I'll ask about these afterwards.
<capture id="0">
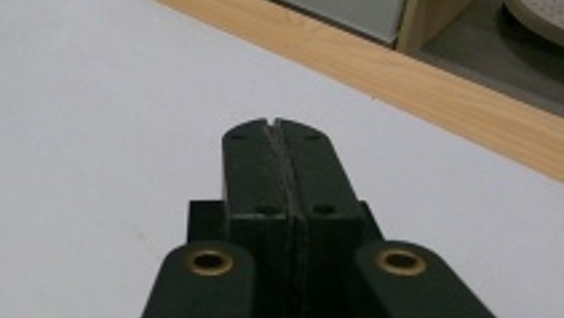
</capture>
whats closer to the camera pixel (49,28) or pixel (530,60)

Pixel (49,28)

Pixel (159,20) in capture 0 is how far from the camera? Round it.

About 42cm

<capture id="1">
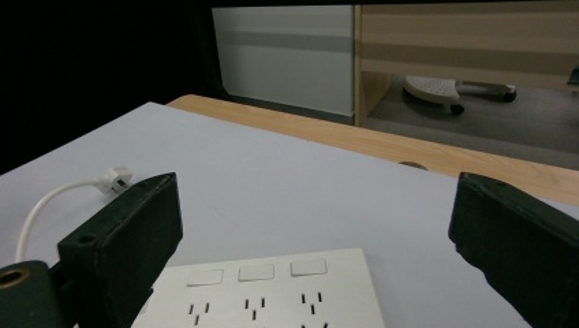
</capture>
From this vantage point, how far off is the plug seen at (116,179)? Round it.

About 37cm

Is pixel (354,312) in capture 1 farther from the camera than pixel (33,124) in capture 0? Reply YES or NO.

NO

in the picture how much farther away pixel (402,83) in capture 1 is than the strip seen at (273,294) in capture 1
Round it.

About 180cm

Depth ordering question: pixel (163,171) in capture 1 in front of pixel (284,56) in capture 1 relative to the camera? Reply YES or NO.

YES

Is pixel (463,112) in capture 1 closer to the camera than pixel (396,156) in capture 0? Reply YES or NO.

NO

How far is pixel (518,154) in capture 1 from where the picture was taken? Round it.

About 132cm

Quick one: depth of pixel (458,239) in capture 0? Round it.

About 29cm

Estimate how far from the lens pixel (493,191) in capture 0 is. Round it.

About 31cm

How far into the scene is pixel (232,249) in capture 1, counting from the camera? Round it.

About 30cm

